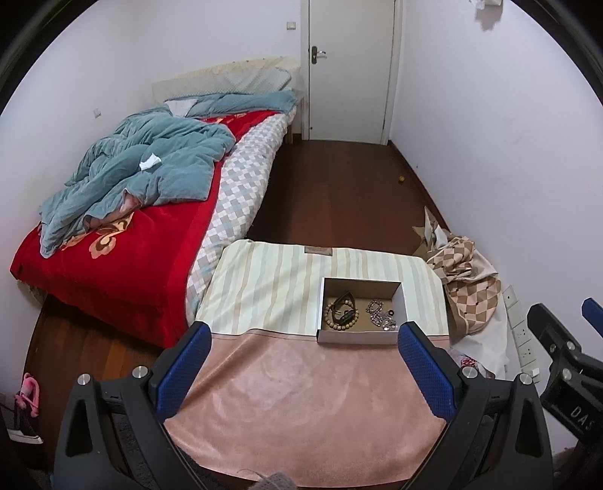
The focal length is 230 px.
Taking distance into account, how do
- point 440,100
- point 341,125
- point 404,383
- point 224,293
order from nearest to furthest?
point 404,383
point 224,293
point 440,100
point 341,125

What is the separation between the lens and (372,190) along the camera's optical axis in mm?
1625

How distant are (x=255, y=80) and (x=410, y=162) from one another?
5.250 feet

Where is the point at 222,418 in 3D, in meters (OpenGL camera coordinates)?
(-0.154, -0.312, -0.343)

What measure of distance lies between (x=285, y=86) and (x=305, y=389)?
7.315ft

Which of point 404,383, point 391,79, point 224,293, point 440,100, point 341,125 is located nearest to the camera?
point 404,383

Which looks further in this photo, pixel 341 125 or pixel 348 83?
pixel 341 125

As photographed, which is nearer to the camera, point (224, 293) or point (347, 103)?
point (224, 293)

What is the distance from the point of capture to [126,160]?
2.405 ft

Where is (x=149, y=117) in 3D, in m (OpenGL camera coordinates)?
(-0.917, 0.827, -0.967)

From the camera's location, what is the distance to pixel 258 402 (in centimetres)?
37.2

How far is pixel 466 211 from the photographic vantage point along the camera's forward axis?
1038 mm

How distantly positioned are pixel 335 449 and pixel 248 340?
0.919 ft

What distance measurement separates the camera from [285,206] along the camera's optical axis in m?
1.481

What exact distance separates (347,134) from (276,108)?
100.4 centimetres

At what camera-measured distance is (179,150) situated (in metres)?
0.769

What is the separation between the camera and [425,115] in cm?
133.5

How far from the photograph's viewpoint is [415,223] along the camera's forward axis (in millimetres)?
1398

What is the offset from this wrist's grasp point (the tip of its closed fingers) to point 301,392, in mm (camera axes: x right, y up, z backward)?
(-3, -227, -258)

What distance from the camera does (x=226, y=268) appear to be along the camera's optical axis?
57.5 cm

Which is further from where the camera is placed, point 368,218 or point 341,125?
point 341,125

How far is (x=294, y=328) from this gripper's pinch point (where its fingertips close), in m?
0.370

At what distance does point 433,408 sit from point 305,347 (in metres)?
0.408

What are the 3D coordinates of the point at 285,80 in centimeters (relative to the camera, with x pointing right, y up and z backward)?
(-16.3, 157.7, -163.2)

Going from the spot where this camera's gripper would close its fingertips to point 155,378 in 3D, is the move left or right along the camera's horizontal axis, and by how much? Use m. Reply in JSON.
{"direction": "left", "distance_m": 0.055}

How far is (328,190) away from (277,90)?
1127mm

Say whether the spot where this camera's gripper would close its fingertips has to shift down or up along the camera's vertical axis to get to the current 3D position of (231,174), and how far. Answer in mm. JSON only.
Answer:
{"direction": "up", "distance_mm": 354}
